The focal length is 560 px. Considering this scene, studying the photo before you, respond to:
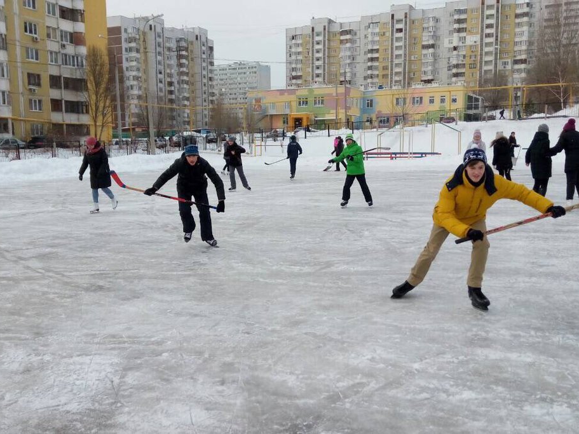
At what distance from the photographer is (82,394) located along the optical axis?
3.21m

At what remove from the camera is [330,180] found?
18104mm

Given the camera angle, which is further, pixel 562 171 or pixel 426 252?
pixel 562 171

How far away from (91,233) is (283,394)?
6.38 metres

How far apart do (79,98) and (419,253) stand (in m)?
52.4

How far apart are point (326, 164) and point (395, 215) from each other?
53.6 feet

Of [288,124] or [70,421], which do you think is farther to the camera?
[288,124]

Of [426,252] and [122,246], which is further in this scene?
[122,246]

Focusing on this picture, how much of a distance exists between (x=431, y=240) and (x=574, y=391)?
6.22 feet

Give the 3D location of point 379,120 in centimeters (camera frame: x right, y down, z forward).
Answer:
(726, -786, 4618)

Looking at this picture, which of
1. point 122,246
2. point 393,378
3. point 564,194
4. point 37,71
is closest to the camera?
point 393,378

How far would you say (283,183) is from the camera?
689 inches

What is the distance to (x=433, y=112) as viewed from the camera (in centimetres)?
4342

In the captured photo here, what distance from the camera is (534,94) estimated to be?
5238 cm

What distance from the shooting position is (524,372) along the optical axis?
355 cm

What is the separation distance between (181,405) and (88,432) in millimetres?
504

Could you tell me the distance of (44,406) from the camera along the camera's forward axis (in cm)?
307

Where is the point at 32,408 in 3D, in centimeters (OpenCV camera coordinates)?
(-142, 106, 304)

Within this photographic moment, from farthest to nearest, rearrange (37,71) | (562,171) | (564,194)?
(37,71) → (562,171) → (564,194)

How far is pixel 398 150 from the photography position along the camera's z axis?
34439mm

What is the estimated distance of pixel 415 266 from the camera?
16.8 ft

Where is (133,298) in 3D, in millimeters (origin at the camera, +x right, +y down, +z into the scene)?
(-1461, 769, 5210)

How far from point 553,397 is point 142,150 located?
114 ft
